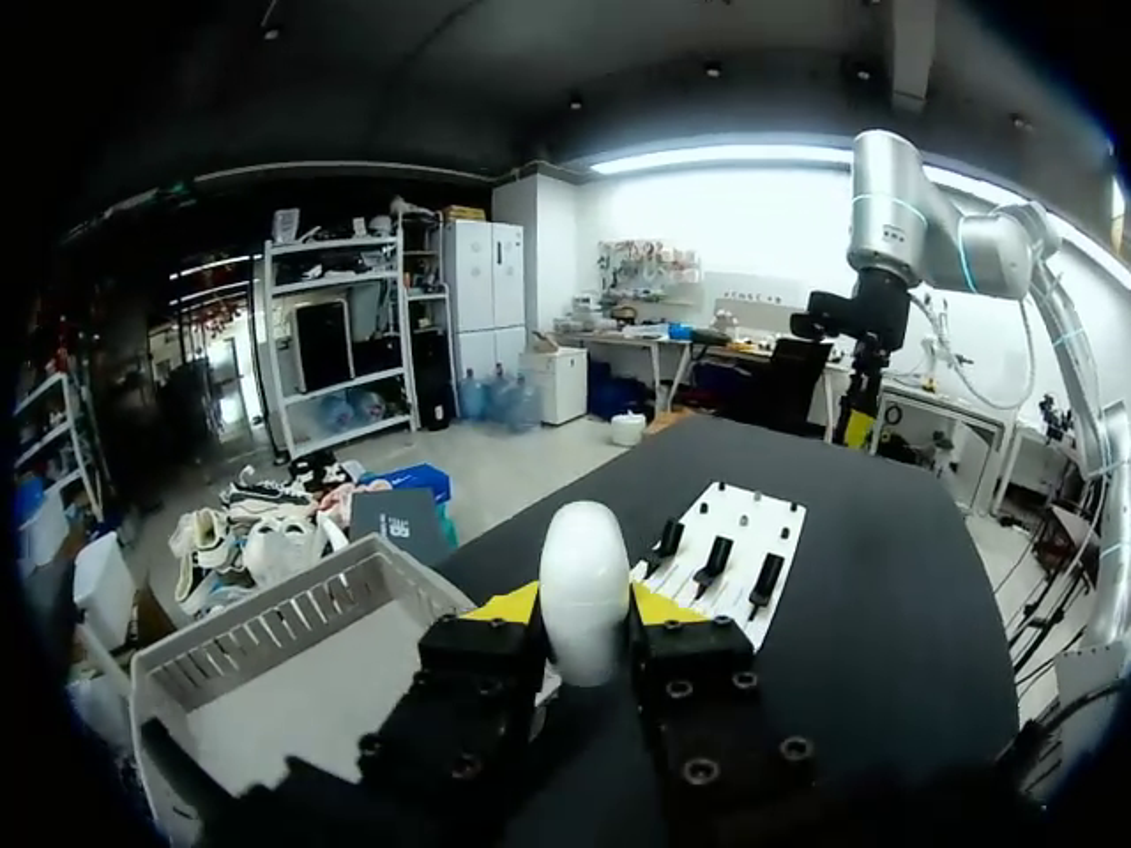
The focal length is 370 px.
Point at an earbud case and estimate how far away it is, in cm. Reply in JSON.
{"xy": [584, 592], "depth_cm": 8.2}
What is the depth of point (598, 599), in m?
0.08
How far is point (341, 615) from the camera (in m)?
0.28
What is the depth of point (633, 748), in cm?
20.4
